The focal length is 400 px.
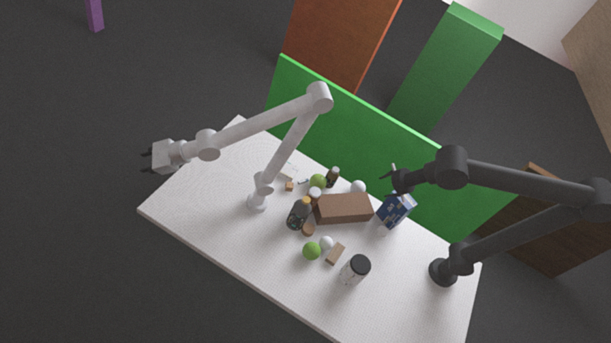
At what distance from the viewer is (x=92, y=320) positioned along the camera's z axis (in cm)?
188.0

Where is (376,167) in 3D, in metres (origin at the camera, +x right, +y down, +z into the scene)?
(0.372, -0.020, 2.086)

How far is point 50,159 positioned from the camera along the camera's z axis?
231.0 cm

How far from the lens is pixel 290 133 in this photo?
1.239m

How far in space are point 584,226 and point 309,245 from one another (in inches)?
77.04

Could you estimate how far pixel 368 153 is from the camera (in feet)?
6.718

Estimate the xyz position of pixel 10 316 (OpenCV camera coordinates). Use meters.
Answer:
(-1.338, 0.661, 1.798)

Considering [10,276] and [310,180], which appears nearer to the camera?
[310,180]

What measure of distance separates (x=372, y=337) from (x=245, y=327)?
901 mm

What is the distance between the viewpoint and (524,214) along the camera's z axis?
257.4 cm

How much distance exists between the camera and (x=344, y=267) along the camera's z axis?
1441mm

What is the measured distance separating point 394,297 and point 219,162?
2.855 ft

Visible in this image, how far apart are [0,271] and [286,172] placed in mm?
1475

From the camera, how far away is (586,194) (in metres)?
1.100

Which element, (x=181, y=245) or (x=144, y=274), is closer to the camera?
(x=144, y=274)

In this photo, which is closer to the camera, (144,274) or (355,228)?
(355,228)

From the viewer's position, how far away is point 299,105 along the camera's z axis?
1123 millimetres
